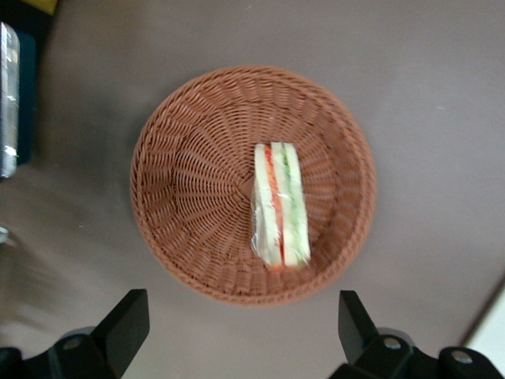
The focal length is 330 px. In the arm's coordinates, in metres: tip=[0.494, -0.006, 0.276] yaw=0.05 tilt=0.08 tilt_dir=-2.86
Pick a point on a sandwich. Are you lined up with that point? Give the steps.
Sandwich: at (281, 205)
Going straight down, the gripper lands at: (270, 208)
Offset right in the picture ~ 0.012 m
Offset up in the picture ~ 0.002 m
Picture right, in the arm's axes = (cos(yaw), sin(yaw)) = (cos(0.05), sin(0.05)) = (0.999, 0.050)
Picture up, in the arm's axes = (-sin(yaw), cos(yaw)) = (-0.050, 0.999)
Move = offset right * picture right + offset up * picture up = 0.012 * (0.999, 0.050) + 0.002 * (-0.050, 0.999) = (0.012, 0.003) m
New position = tip + move = (0.494, -0.006) + (0.012, 0.003) = (0.506, -0.003) m
Length of the move = sqrt(0.012**2 + 0.003**2) = 0.012 m
Lined up (within 0.02 m)? 0.012 < 0.02, so yes
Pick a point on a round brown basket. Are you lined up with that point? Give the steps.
Round brown basket: at (188, 194)
Going straight down, the gripper lands at: (270, 208)
Offset right in the picture ~ -0.116 m
Offset up in the picture ~ -0.002 m
Picture right, in the arm's axes = (cos(yaw), sin(yaw)) = (cos(0.05), sin(0.05)) = (0.999, 0.050)
Picture up, in the arm's axes = (-sin(yaw), cos(yaw)) = (-0.050, 0.999)
Move = offset right * picture right + offset up * picture up = -0.116 * (0.999, 0.050) + (-0.002) * (-0.050, 0.999) = (-0.116, -0.008) m
New position = tip + move = (0.494, -0.006) + (-0.116, -0.008) = (0.378, -0.014) m
Length of the move = sqrt((-0.116)**2 + (-0.008)**2) = 0.116 m
Lined up (within 0.02 m)? 0.116 >= 0.02, so no
